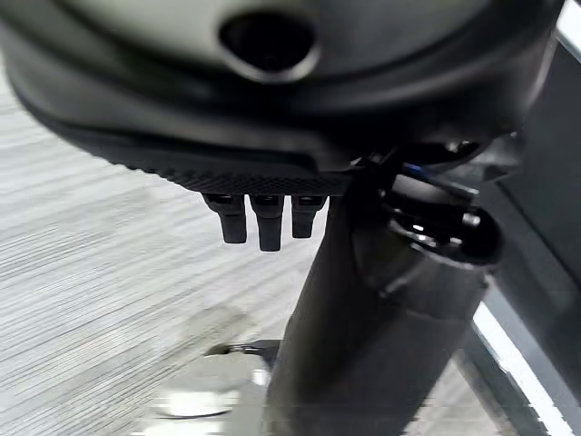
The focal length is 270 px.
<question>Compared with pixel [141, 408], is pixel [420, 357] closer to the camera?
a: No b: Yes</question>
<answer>b: Yes</answer>
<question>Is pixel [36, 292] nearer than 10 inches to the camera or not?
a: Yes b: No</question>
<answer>b: No</answer>
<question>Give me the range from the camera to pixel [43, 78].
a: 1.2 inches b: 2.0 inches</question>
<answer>b: 2.0 inches</answer>
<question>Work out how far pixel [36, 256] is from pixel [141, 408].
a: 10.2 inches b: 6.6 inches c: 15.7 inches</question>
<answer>c: 15.7 inches</answer>
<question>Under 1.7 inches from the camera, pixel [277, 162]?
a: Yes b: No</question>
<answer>b: No</answer>
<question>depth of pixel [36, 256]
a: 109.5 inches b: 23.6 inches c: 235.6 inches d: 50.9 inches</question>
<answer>b: 23.6 inches</answer>
